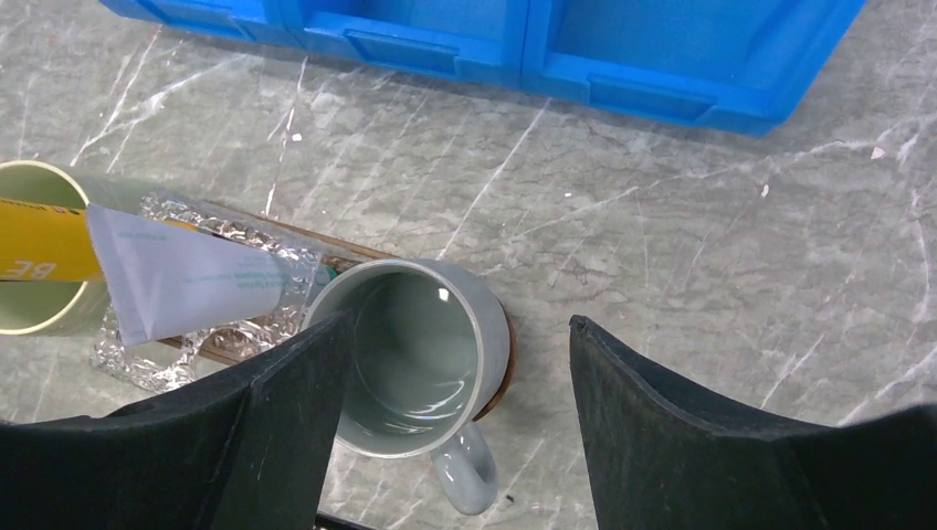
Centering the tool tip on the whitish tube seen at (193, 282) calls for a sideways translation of one hundred four millimetres left.
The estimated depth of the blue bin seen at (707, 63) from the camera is three hundred twenty-three millimetres.
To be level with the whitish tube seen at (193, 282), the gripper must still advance thirty millimetres.
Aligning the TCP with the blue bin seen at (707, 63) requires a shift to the right.
